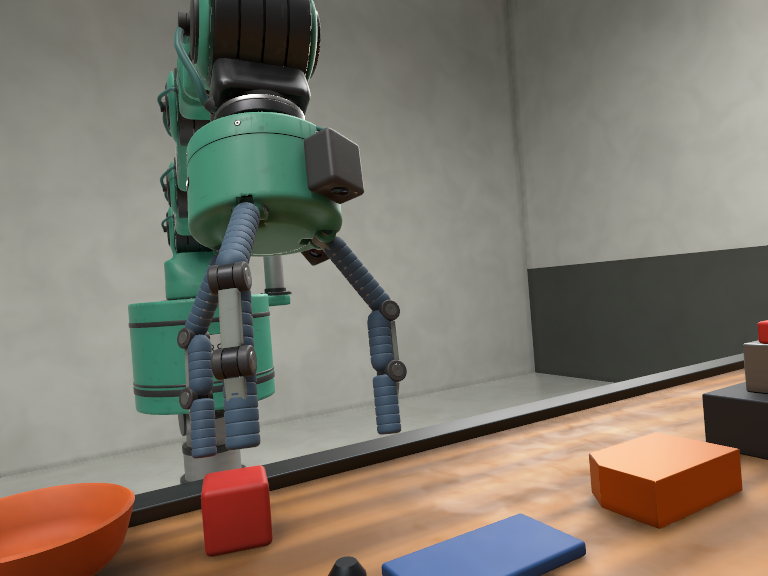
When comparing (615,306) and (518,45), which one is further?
(518,45)

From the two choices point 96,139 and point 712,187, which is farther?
point 712,187

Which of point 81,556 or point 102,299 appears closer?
point 81,556

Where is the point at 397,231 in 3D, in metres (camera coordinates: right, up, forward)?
(0.124, 0.519, 4.985)

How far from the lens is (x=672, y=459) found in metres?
0.35

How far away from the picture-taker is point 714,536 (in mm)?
302

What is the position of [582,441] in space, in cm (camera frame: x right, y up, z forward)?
(18.0, -13.9, 49.2)

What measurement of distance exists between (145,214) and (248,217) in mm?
4024

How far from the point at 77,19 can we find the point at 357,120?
7.217 feet

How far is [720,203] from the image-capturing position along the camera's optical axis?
157.97 inches

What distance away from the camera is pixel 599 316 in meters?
5.00

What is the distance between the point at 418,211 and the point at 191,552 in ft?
16.00

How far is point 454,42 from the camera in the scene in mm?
5403

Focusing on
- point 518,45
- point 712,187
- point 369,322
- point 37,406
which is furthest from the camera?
point 518,45

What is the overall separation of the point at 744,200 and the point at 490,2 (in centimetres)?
329.7

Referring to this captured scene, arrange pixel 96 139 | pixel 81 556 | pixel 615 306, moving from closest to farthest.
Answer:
pixel 81 556
pixel 96 139
pixel 615 306

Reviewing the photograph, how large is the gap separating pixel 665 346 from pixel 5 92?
16.987 ft

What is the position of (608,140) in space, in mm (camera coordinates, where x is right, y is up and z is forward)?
(1985, 1304, 4801)

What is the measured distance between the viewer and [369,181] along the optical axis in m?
4.86

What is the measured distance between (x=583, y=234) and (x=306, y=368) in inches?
111.80

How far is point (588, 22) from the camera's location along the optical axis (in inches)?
192.89

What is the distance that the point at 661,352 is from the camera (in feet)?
14.74

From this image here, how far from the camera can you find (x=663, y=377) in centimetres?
69.2
